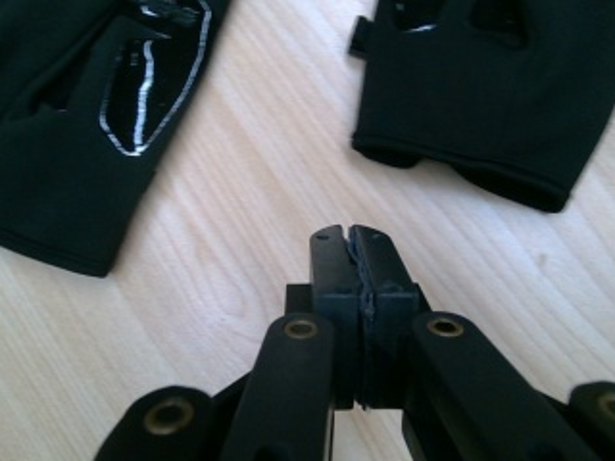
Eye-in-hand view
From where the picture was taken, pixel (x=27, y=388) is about 16cm away.
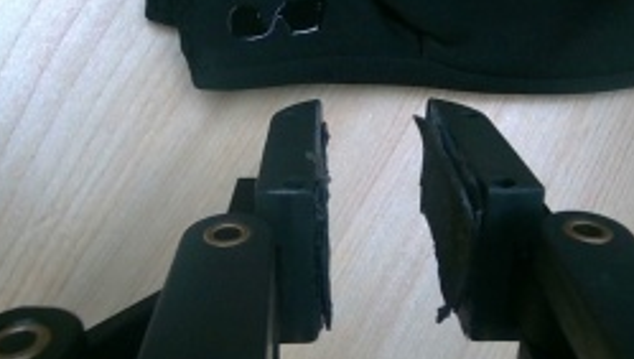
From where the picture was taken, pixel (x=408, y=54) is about 17cm away.
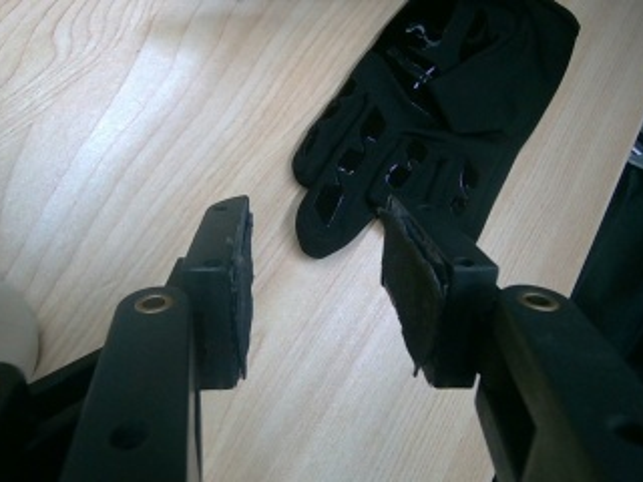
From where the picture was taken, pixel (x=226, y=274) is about 8cm away.
